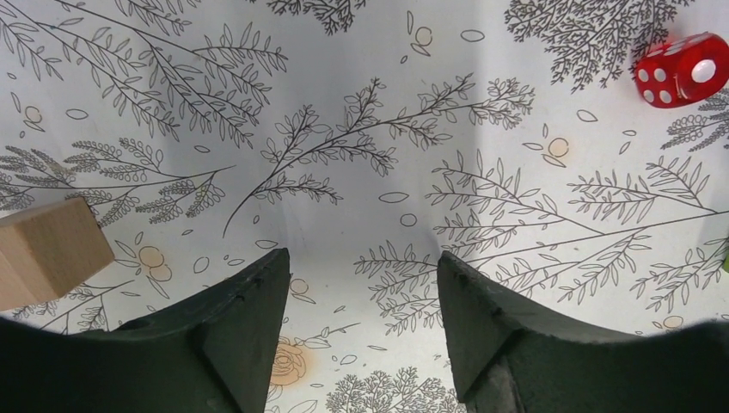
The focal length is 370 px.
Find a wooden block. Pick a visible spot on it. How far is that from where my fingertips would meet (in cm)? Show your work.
Where the fingertips would meet: pixel (360, 257), depth ~ 14.9 cm
Wooden block: pixel (47, 249), depth ~ 12.9 cm
Ahead = object depth - fingertip depth = 12.9 - 14.9 = -2.0 cm
Right of the fingertips ~ -11.0 cm
Down from the fingertips ~ -0.5 cm
Straight-line distance = sqrt(ahead**2 + right**2 + down**2) = sqrt((-2.0)**2 + (-11.0)**2 + (-0.5)**2) = 11.2 cm
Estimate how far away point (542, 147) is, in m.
0.14
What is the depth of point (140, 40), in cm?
12.8
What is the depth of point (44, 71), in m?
0.13
